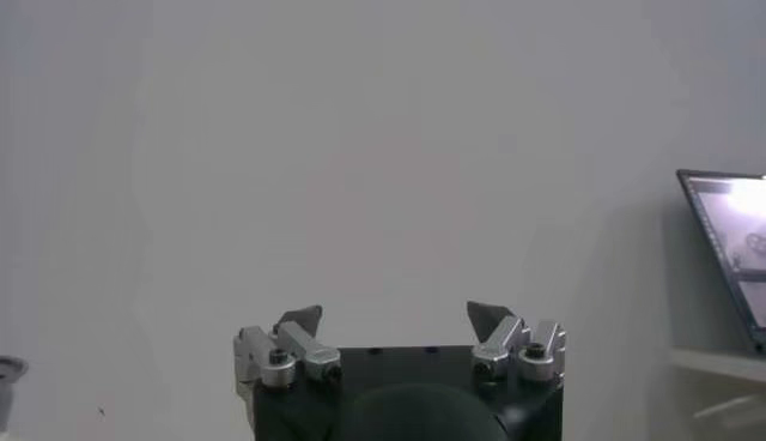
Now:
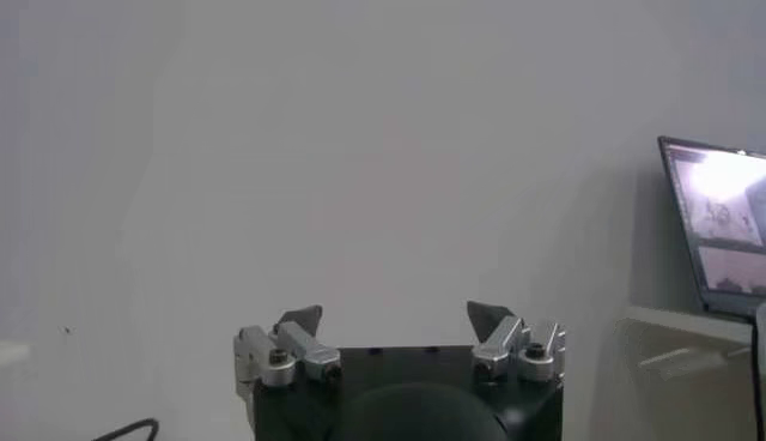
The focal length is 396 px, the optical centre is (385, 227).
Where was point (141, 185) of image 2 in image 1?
[169, 260]
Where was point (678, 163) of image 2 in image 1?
[702, 195]
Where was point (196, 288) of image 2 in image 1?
[222, 358]
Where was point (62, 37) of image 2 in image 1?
[100, 132]
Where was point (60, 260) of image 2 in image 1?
[93, 339]
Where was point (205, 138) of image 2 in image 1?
[227, 211]
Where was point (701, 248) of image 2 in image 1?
[742, 283]
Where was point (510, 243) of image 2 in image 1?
[535, 292]
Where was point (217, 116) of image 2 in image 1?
[237, 190]
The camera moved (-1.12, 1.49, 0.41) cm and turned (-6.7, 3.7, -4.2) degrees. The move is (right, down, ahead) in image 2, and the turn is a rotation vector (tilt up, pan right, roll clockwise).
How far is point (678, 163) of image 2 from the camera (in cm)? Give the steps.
Same point in image 1: (702, 195)
Lens distortion: small
Corrected for the turn = (702, 195) rotated by (6.7, -3.7, 4.2) degrees = (669, 172)
Shift in x = 669 - 678 = -9 px, too small to triangulate
Depth by eye: about 57.1 cm
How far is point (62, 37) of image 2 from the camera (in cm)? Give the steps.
Same point in image 1: (100, 132)
Lens distortion: small
Corrected for the turn = (100, 132) rotated by (6.7, -3.7, 4.2) degrees = (57, 51)
Shift in y = 51 - 37 = 14 px
Pixels from centre = 51 - 227 = -176 px
Depth = (focal length * move down - pixels from centre * move ahead) / shift = (396 * 1.49 - (-176) * 0.41) / 14 = (590.04 - (-72.16)) / 14 = 662.2 / 14 = 47.3 cm
